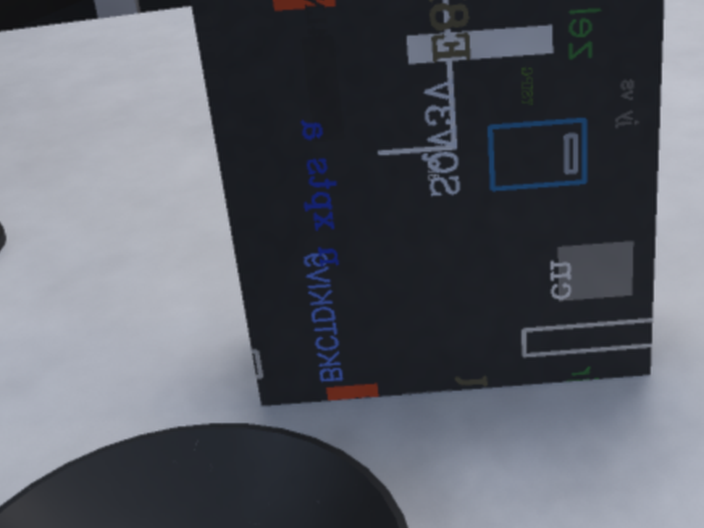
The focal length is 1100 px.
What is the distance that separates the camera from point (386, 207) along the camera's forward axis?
1.380 feet

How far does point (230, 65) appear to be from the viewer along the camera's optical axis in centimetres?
39.1

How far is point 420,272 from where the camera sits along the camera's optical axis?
1.430ft

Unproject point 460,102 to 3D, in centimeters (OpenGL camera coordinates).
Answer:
(4.0, 5.9, -39.7)

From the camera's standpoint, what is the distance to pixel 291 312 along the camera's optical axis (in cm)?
44.7

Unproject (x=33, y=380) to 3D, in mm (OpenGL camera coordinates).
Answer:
(-141, -51, -507)

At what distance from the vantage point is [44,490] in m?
0.412

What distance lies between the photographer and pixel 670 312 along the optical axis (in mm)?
498

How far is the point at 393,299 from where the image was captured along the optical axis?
44.3cm

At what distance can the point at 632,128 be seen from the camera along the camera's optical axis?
0.400 m

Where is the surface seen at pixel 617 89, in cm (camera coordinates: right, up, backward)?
(9.7, 6.3, -39.2)

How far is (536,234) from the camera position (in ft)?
1.397
